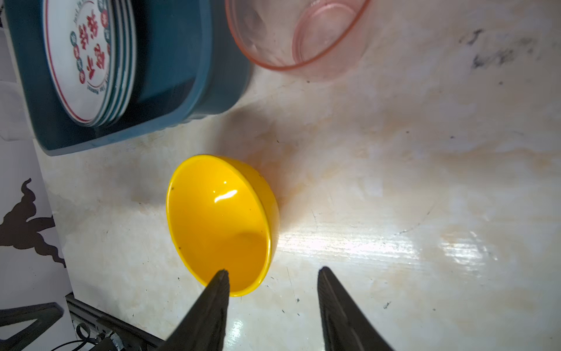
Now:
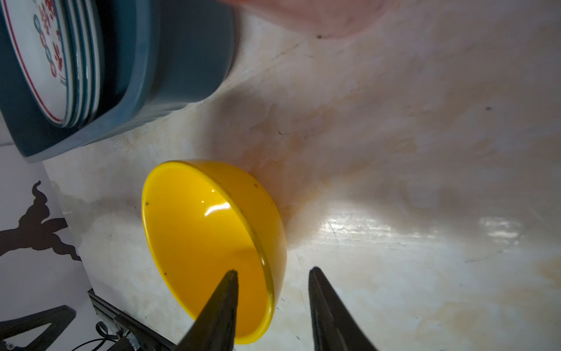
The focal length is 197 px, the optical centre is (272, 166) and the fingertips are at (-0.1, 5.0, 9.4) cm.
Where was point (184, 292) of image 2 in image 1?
[194, 264]
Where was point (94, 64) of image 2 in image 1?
[130, 78]
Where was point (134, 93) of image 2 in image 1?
[194, 96]
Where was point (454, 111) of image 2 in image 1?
[389, 132]
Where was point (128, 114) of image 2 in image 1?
[186, 113]
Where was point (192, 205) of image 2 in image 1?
[205, 194]
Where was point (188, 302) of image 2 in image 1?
[198, 272]
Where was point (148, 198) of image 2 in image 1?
[174, 184]
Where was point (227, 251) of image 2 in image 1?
[231, 233]
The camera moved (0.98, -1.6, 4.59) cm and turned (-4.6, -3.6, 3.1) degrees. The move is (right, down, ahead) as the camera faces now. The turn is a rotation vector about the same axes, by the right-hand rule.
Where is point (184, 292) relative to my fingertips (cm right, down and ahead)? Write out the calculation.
Match in image 1: (194, 264)
Lens distortion: small
With the camera's turn undone = (194, 264) rotated by (4.6, 3.6, -3.1) degrees = (215, 247)
Parallax in y = 247 − 292 = -45 px
Pixels from centre = 247 − 166 = 81 px
Depth = (focal length × move down − pixels from centre × move ahead) ÷ parallax = (197 × (-1.6) − 81 × 4.59) ÷ (-45) = (-315.2 − 371.79) ÷ (-45) = -686.99 ÷ (-45) = 15.3 cm
Right of the camera ≈ -6.9 cm
Down from the camera ≈ 9.2 cm
Offset = (right, down, depth) − fingertips = (-6.9, 9.2, 15.3) − (-0.1, 5.0, 9.4) = (-6.8, 4.2, 5.9) cm
Between the fingers? no
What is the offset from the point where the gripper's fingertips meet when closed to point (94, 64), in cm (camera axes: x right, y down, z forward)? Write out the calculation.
Match in image 1: (130, 78)
Lens distortion: small
With the camera's turn undone = (130, 78) rotated by (4.6, 3.6, -3.1) degrees = (138, 70)
Parallax in x = 138 − 94 = 44 px
Pixels from centre = 138 − 272 = -134 px
Depth = (focal length × move right − pixels from centre × move ahead) ÷ parallax = (197 × 0.98 − (-134) × 4.59) ÷ 44 = (193.06 − (-615.06)) ÷ 44 = 808.12 ÷ 44 = 18.4 cm
Right of the camera ≈ -16.7 cm
Down from the camera ≈ -9.0 cm
Offset = (right, down, depth) − fingertips = (-16.7, -9.0, 18.4) − (-0.1, 5.0, 9.4) = (-16.6, -14.0, 9.0) cm
Between the fingers? no
